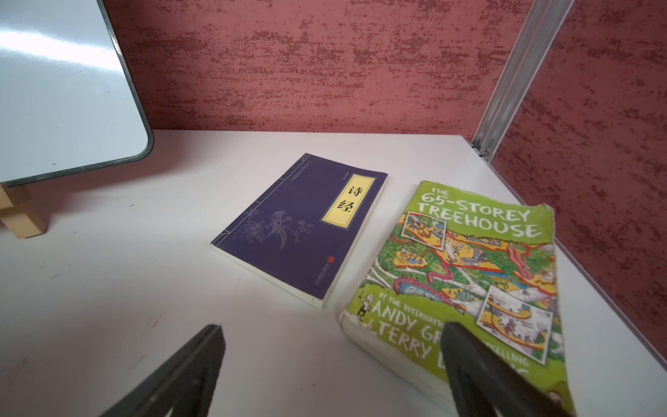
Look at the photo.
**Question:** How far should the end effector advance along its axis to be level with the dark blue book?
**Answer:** 0.140 metres

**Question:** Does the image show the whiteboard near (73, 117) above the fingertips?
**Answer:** yes

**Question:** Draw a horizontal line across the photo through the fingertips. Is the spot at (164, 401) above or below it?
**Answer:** below

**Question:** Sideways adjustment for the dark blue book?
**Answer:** left 0.040 metres

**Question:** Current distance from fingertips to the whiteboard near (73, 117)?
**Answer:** 0.317 metres

